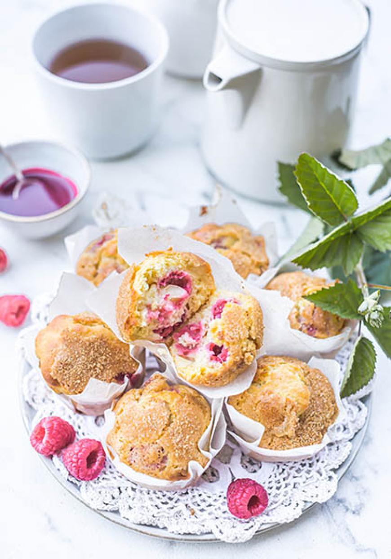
> Not the length, the width: how wide is the muffin @ (288, 402)?
0.057 m
> Not the pixel distance, the real one: how far is the paper muffin liner @ (136, 254) from the muffin @ (288, 402)?
0.133 m
> Let me know the length of the halved muffin @ (162, 295).
0.066 m
> If I'm looking through this camera, how far away is the white lace doily?
0.661 m
> From this photo, how wide is the white lace doily?
0.191 m
> The round plate — depth?
0.638 m
